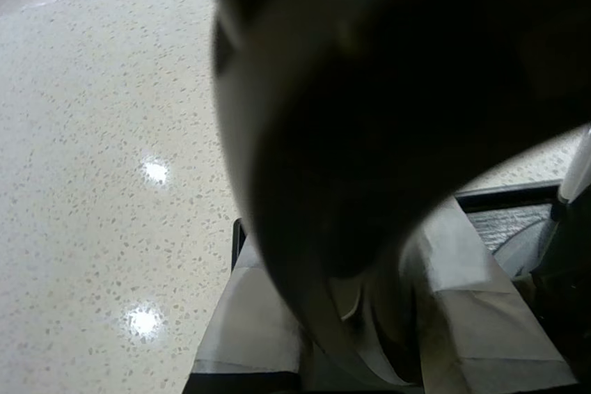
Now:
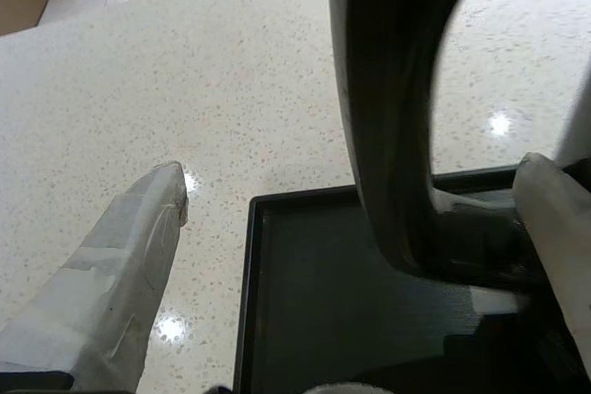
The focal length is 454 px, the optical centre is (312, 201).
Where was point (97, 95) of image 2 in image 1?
[61, 99]
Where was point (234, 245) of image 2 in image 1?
[218, 269]
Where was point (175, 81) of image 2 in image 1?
[146, 85]
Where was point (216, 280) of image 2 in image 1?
[200, 307]
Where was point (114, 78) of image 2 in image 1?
[79, 79]
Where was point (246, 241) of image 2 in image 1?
[231, 265]
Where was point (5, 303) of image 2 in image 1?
out of view
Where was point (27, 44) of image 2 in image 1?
out of view
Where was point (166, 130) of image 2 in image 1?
[139, 139]
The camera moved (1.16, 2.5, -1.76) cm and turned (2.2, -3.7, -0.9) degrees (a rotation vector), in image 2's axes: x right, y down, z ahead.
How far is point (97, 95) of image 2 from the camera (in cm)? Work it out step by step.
Same point in image 1: (61, 99)
Lens distortion: small
With the camera's turn undone = (61, 99) rotated by (-2.2, 3.7, 0.9) degrees = (101, 117)
Disparity in y = 117 − 95 = 22 px
Pixels from centre = 117 − 201 = -84 px
Depth = (focal length × move down − pixels from centre × move ahead) / disparity = (454 × 2.5 − (-84) × (-1.76)) / 22 = (1135 − 147.84) / 22 = 987.16 / 22 = 44.9 cm
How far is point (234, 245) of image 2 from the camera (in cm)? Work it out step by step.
Same point in image 1: (218, 269)
Lens distortion: small
With the camera's turn undone = (218, 269) rotated by (-2.2, 3.7, 0.9) degrees = (247, 285)
Disparity in y = 285 − 245 = 40 px
Pixels from centre = 285 − 201 = 84 px
Depth = (focal length × move down − pixels from centre × move ahead) / disparity = (454 × 2.5 − 84 × (-1.76)) / 40 = (1135 − (-147.84)) / 40 = 1282.84 / 40 = 32.1 cm
